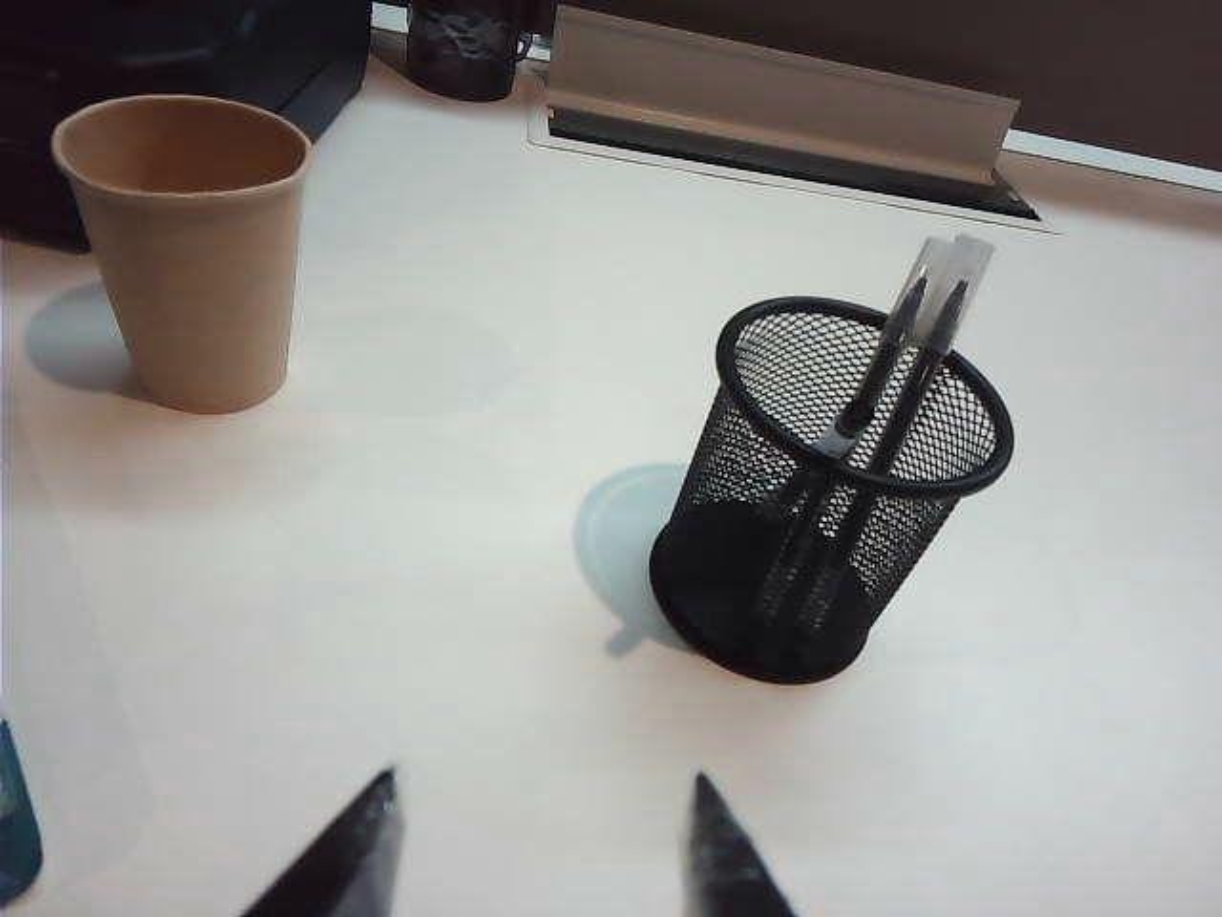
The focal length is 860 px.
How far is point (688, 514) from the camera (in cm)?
28.5
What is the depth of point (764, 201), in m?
0.58
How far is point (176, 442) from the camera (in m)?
0.31
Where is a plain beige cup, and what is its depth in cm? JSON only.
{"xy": [193, 251], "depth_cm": 27.3}
